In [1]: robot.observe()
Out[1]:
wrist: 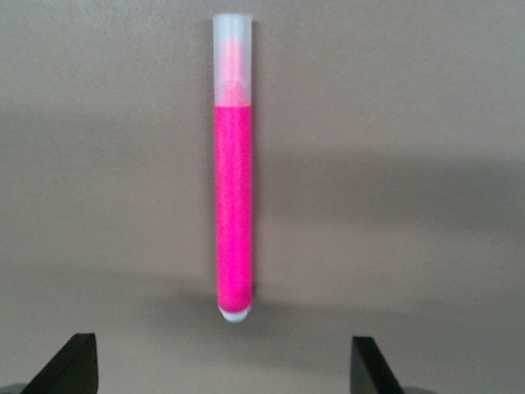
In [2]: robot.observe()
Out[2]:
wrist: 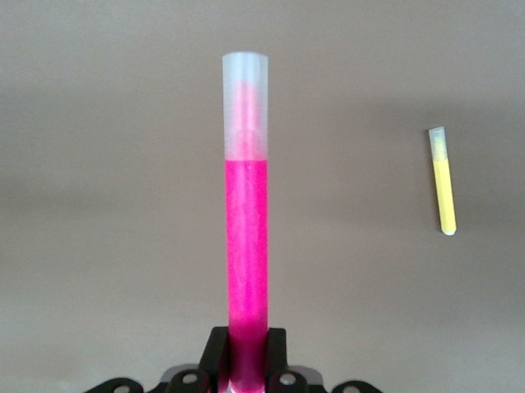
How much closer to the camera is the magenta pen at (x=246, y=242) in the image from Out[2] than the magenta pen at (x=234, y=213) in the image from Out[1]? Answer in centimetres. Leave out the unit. 4.5
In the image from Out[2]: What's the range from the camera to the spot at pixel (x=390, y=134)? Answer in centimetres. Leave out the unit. 41.2
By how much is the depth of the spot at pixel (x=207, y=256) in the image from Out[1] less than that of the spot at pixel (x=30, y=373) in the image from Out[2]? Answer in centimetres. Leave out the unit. 40.8
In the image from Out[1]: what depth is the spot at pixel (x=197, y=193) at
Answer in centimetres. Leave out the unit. 18.8
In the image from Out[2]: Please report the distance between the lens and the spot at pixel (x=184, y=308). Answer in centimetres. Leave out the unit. 52.7
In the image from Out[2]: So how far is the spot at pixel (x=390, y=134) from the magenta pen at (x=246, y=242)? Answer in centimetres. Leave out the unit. 32.6
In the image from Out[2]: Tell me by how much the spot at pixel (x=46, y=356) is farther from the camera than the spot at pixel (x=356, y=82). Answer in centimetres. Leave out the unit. 19.0
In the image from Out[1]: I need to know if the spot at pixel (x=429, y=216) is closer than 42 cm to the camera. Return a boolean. True
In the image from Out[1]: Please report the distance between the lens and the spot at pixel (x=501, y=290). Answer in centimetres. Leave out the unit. 19.1
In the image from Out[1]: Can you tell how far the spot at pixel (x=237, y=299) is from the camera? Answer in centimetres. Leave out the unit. 18.7
